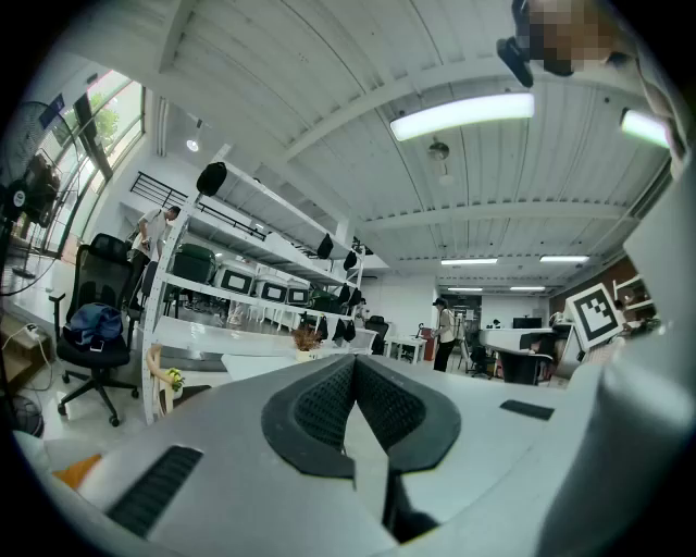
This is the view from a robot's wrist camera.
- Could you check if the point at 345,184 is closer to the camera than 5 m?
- Yep
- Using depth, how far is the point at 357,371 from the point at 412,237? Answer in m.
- Around 3.70 m
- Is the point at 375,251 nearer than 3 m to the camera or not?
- Nope
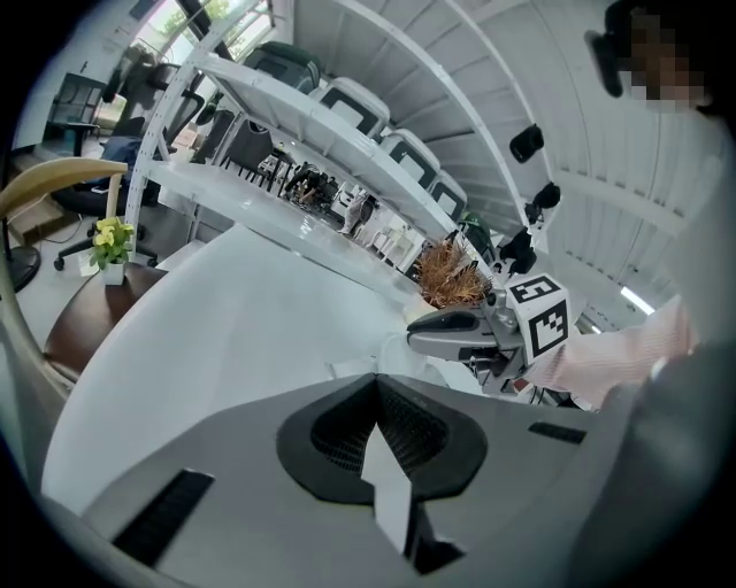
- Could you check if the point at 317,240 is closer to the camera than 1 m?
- Yep
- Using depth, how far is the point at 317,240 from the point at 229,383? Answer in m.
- Around 0.61 m
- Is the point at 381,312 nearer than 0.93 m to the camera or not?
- Yep
